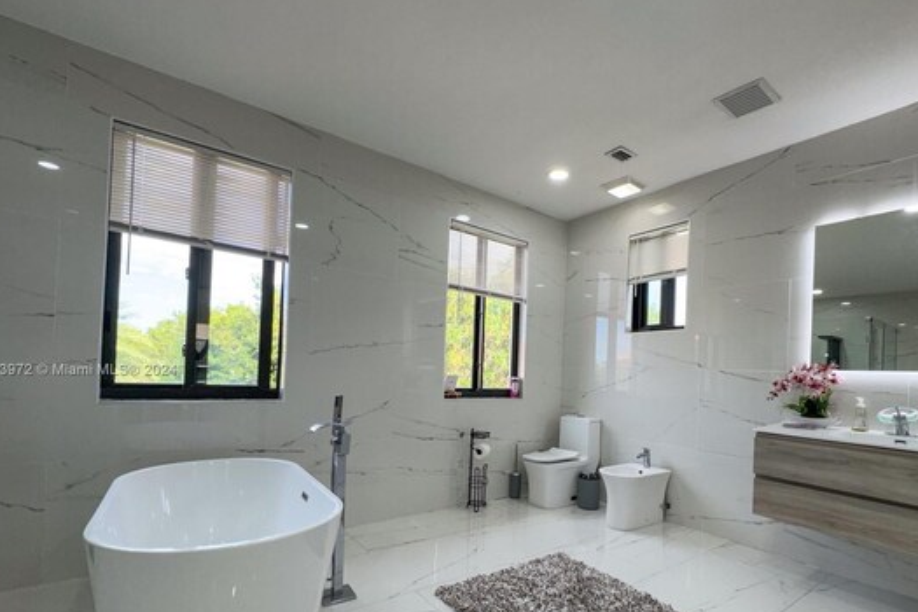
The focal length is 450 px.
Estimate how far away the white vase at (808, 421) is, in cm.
264.5
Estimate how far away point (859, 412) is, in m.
2.55
